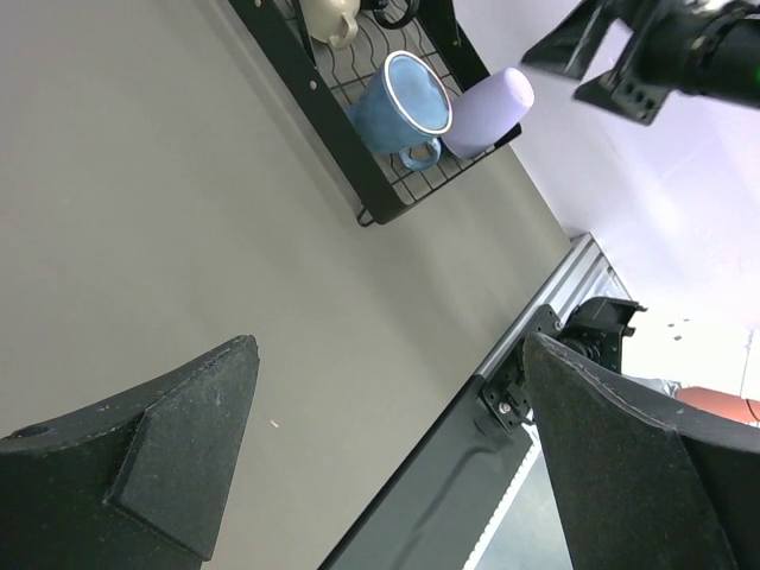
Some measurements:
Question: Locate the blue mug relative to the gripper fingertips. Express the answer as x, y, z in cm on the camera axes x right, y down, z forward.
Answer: (1.4, -18.8, 30.2)

